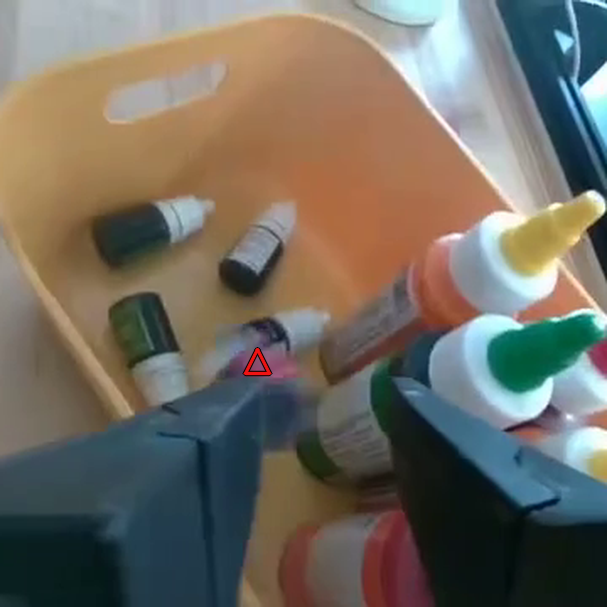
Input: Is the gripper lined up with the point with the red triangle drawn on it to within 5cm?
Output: Yes
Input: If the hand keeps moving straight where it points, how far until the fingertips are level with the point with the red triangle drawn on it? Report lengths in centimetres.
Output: Roughly 8.1cm
